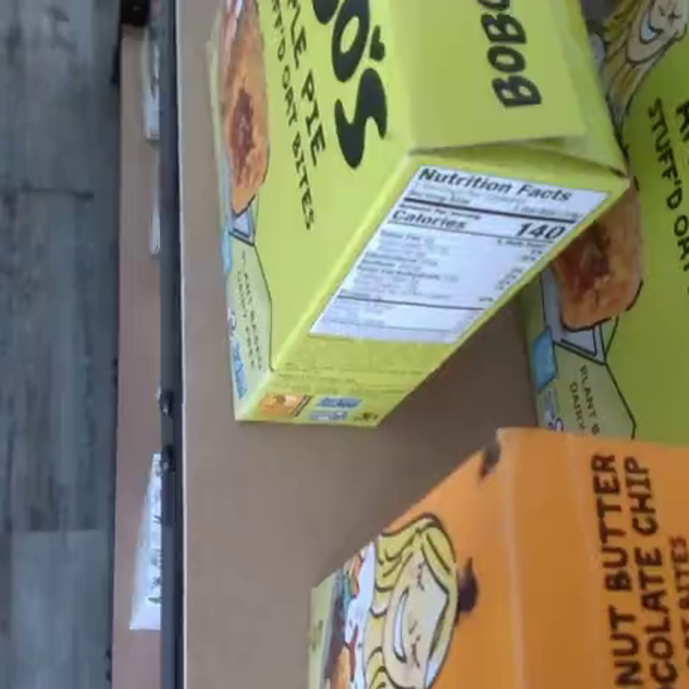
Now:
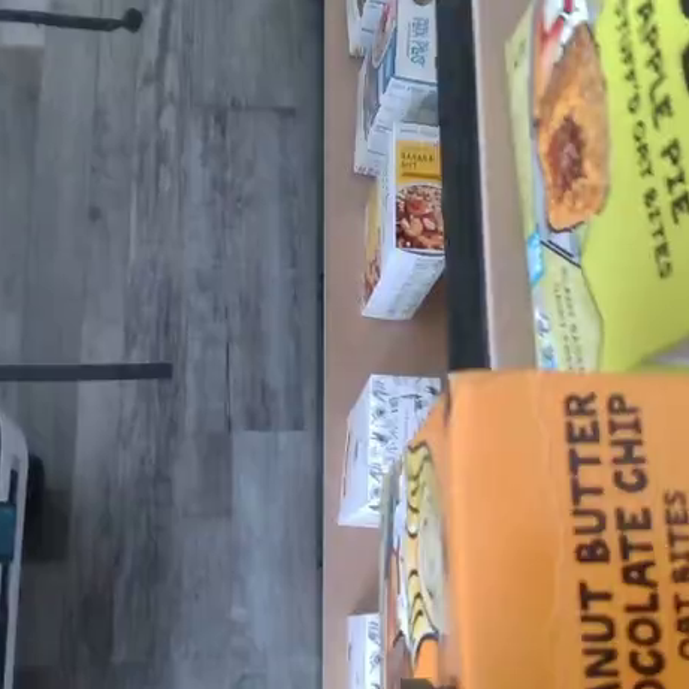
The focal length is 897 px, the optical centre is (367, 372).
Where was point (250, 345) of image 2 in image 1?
[36, 437]
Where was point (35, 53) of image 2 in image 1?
out of view
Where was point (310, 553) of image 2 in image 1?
[100, 665]
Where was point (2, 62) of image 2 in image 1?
out of view
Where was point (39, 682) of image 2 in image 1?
out of view
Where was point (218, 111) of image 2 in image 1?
[8, 193]
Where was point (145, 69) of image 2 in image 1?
out of view
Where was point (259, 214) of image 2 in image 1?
[50, 298]
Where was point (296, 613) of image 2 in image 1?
out of view
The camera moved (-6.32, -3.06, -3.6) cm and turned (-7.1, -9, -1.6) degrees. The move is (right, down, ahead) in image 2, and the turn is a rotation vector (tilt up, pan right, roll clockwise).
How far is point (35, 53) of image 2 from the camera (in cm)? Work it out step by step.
Same point in image 1: out of view, so can't triangulate
Estimated depth ≈ 114.4 cm
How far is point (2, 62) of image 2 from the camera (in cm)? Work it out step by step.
Same point in image 1: out of view, so can't triangulate
Estimated depth ≈ 113.5 cm
